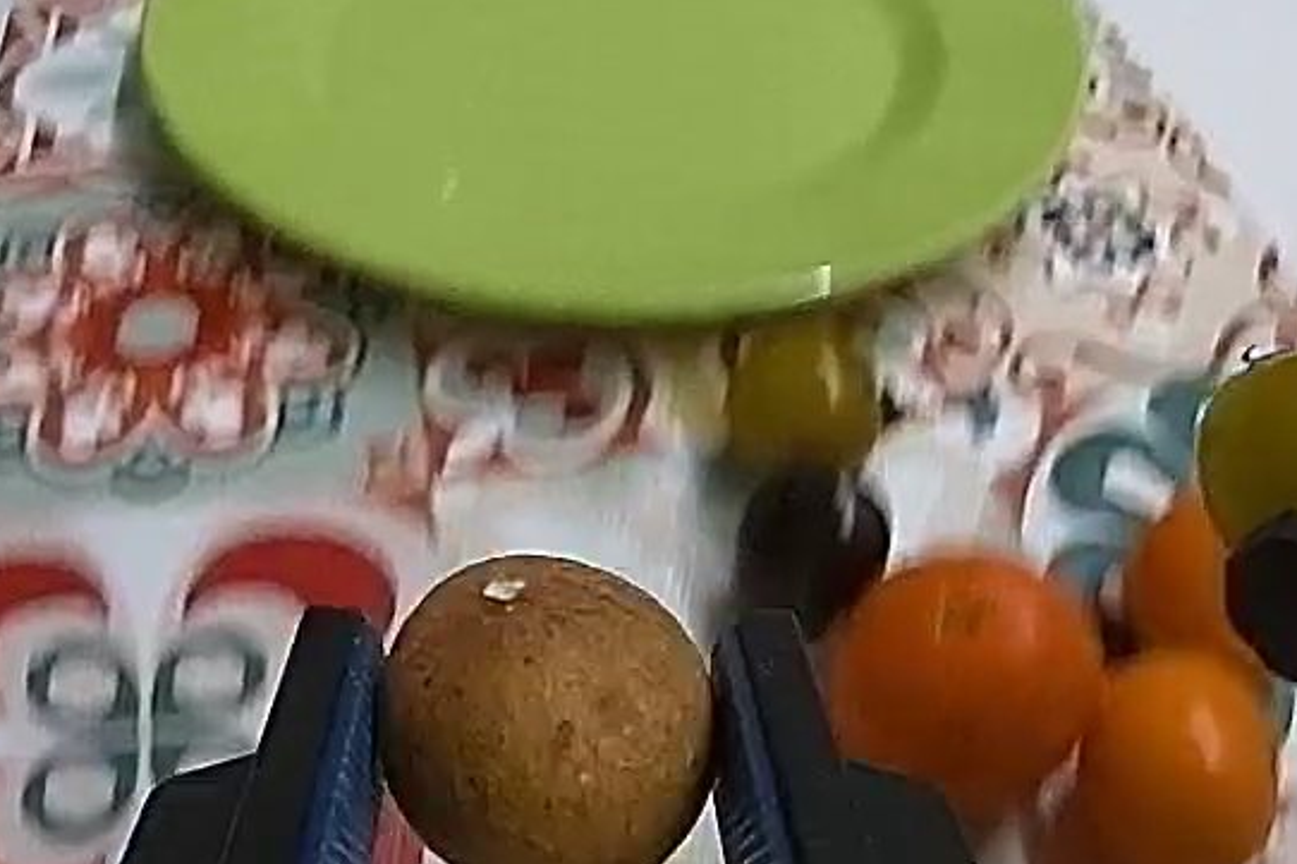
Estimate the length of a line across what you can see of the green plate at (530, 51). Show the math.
Actual size ≈ 21.2 cm
Edges: (143, 18), (1081, 96)
Size in the image = √((1081 - 143)² + (96 - 18)²) = 941 px
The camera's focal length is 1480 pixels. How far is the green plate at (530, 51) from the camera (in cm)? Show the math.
Distance = focal length × actual size / size in the image = 1480 × 21.2 / 941 = 33.3 cm
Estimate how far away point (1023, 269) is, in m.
0.296
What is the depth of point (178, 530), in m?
0.246
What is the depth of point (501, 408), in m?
0.268
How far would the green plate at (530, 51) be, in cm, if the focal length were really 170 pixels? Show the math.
Distance = focal length × actual size / size in the image = 170 × 21.2 / 941 = 3.8 cm
